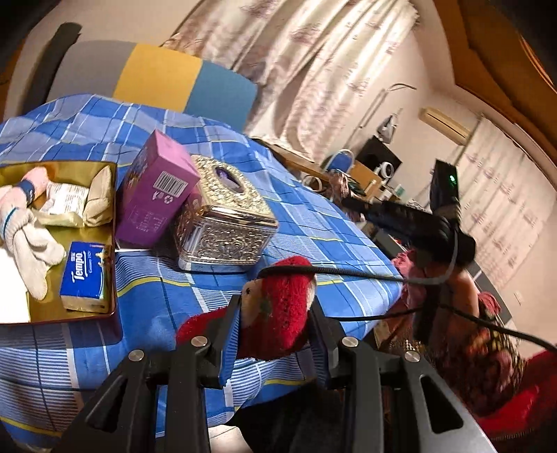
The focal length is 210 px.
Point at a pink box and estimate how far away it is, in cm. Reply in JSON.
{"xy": [156, 194], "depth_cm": 20.3}
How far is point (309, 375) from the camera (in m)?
0.248
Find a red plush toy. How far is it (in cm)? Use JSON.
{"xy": [278, 313], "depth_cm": 9.5}
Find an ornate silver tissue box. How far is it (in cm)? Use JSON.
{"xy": [222, 216], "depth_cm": 22.7}
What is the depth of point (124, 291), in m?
0.191
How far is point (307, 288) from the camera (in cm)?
10.2
